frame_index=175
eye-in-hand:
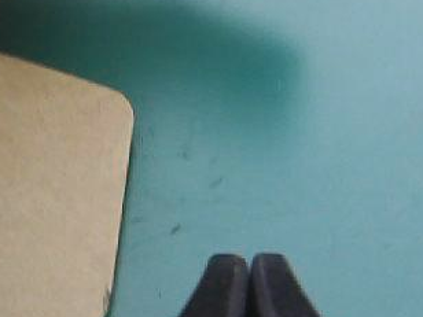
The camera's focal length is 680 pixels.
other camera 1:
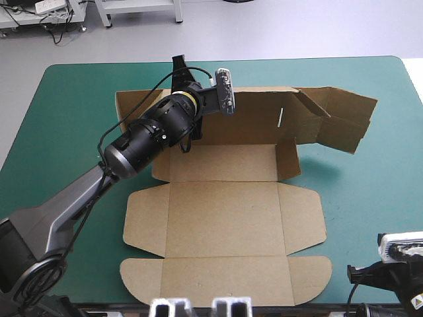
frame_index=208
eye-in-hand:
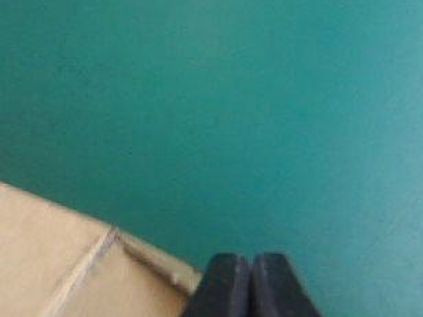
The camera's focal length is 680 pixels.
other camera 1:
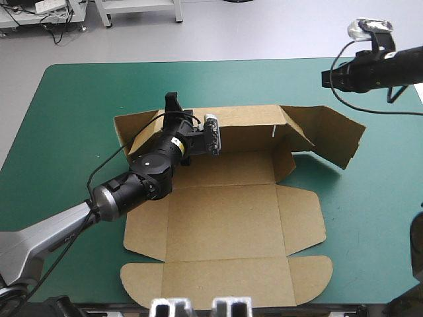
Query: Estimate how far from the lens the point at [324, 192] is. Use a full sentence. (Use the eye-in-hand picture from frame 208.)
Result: The image puts the point at [324, 192] at a depth of 40.8 cm.
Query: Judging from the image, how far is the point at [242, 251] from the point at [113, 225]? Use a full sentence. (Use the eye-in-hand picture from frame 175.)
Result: The vector from the point at [242, 251] to the point at [113, 225] has a length of 5.8 cm.
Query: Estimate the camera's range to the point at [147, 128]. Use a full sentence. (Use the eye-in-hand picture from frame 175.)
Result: The distance between the camera and the point at [147, 128] comes out to 33.5 cm.
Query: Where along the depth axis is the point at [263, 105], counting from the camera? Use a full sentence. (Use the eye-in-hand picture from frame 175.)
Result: The camera is separated from the point at [263, 105] by 35.0 cm.
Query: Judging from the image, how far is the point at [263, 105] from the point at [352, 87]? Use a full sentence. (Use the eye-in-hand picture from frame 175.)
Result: distance from the point at [263, 105] to the point at [352, 87] is roughly 5.1 cm
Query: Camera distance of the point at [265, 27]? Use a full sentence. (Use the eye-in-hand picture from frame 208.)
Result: The camera is separated from the point at [265, 27] by 46.1 cm.
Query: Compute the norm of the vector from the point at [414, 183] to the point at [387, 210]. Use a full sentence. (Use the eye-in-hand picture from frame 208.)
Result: The point at [414, 183] and the point at [387, 210] are 2.2 cm apart.
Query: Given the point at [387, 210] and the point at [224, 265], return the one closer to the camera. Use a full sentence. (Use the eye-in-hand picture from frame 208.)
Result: Of the point at [387, 210] and the point at [224, 265], the one in front from the camera's view is the point at [224, 265].
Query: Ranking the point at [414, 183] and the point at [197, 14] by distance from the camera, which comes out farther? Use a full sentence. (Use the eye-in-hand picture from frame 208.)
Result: Of the point at [414, 183] and the point at [197, 14], the more distant from the viewpoint is the point at [197, 14].
